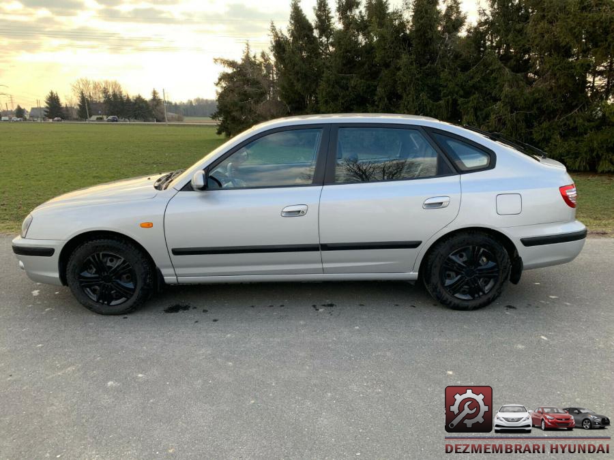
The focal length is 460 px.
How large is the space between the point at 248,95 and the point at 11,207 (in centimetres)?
2062

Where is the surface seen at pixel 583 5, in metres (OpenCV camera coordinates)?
(6.14, -5.00, 10.27)

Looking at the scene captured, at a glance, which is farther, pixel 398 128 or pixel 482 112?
pixel 482 112

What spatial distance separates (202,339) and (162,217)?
1.02m

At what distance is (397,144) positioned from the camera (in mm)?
3877

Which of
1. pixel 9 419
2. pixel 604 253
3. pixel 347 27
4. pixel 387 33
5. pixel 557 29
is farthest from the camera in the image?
pixel 347 27

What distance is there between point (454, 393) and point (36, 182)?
12307 millimetres

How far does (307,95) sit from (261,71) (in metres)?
9.42

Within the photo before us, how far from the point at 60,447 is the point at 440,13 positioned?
14071 millimetres

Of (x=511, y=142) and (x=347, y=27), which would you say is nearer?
(x=511, y=142)

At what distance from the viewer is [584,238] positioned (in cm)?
394

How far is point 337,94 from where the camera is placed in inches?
624

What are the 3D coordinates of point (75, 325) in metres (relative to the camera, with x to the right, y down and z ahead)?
(-1.89, 0.78, 3.77)

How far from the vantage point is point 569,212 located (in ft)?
12.5

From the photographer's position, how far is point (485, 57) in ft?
41.2

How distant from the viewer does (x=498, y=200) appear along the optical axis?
12.2ft

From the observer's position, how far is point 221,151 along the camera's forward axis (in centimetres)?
383

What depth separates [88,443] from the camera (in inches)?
94.5

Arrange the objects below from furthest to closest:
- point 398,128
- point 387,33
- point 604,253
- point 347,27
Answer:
point 347,27 → point 387,33 → point 604,253 → point 398,128

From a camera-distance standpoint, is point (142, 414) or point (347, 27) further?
point (347, 27)

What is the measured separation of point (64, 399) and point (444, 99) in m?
12.5

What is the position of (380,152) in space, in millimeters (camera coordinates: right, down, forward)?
(611, -648, 3854)

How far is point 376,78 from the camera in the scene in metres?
15.4
